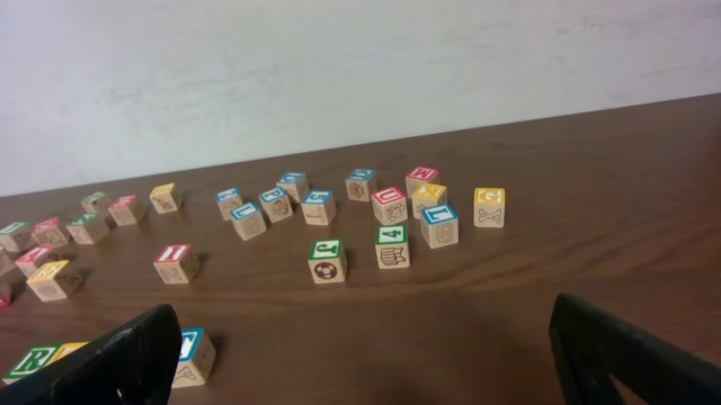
Where does the green-faced cube @ (391, 235) sit, left or right, with respect to the gripper? -> right
How far ahead of the fingertips is the green-faced cube @ (391, 235), measured along the gripper's pointing direction? I need it in millimeters. -> 232
hmm, the yellow-faced cube @ (489, 197)... left of my hand or right? -> right
What is the remaining forward travel for the fingers to reach the yellow-faced cube @ (489, 197)? I need it in millimeters. -> 278
